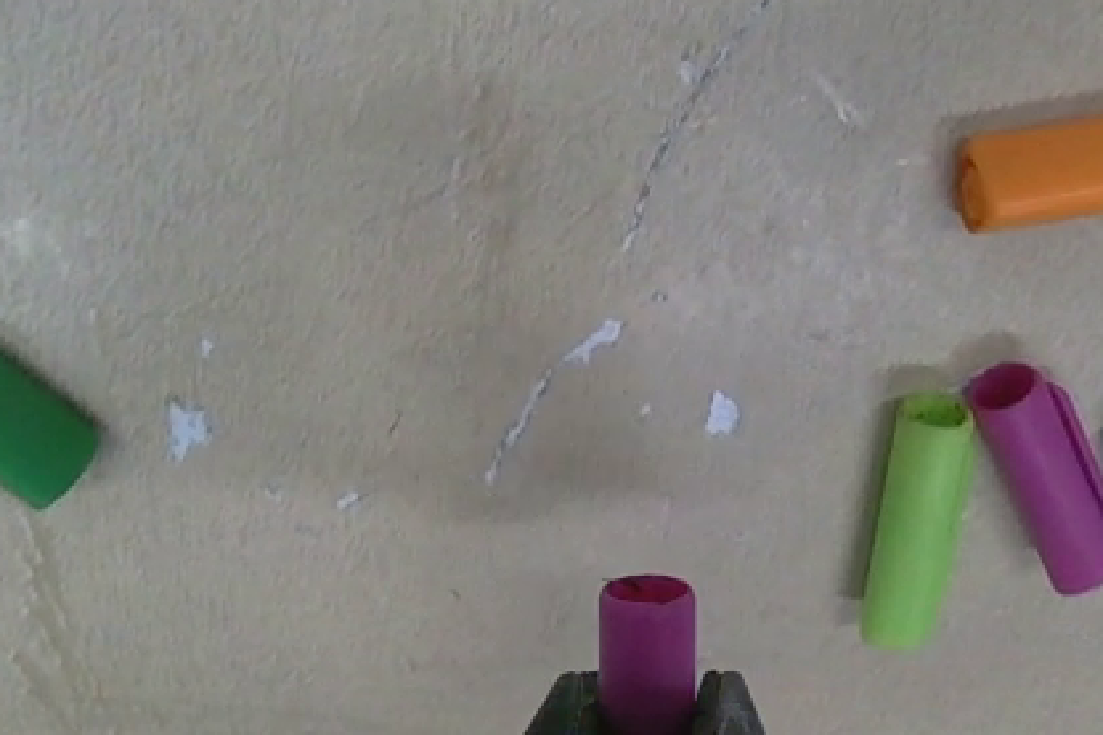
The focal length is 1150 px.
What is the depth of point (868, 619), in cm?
18.2
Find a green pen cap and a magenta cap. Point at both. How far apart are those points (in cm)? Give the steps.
Green pen cap: pixel (929, 444), depth ≈ 16.2 cm
Magenta cap: pixel (1024, 409), depth ≈ 16.1 cm
Offset in the image plane ≈ 1.4 cm
Depth offset = 16.2 - 16.1 = 0.1 cm
Distance = sqrt(offset in the image plane^2 + depth offset^2) = sqrt(1.4^2 + 0.1^2) = 1.4 cm
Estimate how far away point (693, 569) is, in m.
0.179
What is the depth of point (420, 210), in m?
0.137
